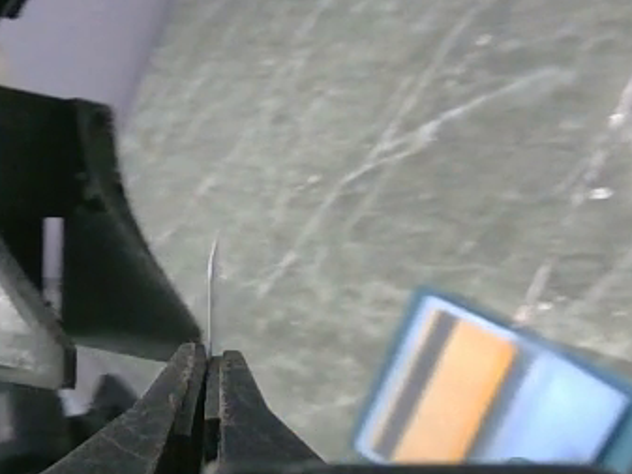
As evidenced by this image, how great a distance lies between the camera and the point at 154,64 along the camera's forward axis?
0.742m

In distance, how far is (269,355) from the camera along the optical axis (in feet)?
1.657

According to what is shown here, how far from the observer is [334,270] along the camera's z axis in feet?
1.583

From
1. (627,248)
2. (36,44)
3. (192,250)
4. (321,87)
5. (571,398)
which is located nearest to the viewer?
(571,398)

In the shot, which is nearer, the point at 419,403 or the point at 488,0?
the point at 419,403

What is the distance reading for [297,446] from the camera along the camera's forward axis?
92 mm

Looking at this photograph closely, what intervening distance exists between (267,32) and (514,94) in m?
0.259

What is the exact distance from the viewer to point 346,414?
44.2 cm

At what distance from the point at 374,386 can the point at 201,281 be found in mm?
203

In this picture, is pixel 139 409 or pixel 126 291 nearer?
pixel 139 409

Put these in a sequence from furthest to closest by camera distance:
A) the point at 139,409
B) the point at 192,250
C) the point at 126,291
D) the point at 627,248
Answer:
the point at 192,250 > the point at 627,248 > the point at 126,291 > the point at 139,409

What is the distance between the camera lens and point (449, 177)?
440 mm

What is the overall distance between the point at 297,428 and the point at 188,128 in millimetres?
311

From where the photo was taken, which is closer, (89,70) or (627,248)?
(627,248)

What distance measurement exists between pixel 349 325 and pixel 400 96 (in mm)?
151

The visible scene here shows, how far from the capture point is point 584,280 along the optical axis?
36.4cm

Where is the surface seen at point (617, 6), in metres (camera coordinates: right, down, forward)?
(0.152, -0.116, 0.394)

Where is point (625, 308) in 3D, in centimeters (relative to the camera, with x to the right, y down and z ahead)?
(13.9, 3.3, 34.7)

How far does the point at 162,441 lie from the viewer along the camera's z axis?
3.58 inches

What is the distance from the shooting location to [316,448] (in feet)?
1.483

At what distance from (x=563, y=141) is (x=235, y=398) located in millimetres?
324

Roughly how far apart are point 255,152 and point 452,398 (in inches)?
10.86

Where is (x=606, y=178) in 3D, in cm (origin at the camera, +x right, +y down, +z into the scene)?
(13.9, -2.8, 37.2)
